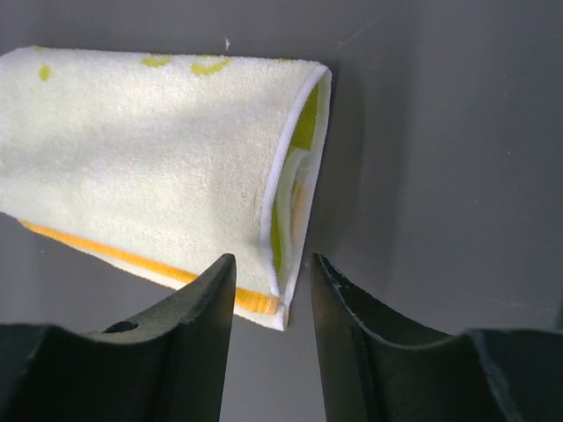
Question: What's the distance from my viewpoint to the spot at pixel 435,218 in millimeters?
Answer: Roughly 164 mm.

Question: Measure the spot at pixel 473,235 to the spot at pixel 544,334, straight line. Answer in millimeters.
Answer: I'd say 140 mm.

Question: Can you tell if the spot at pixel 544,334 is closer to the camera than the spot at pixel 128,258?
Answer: Yes

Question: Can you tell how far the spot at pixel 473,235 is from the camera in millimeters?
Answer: That's 159 mm.

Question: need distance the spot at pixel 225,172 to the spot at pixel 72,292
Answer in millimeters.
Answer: Best guess: 214 mm.

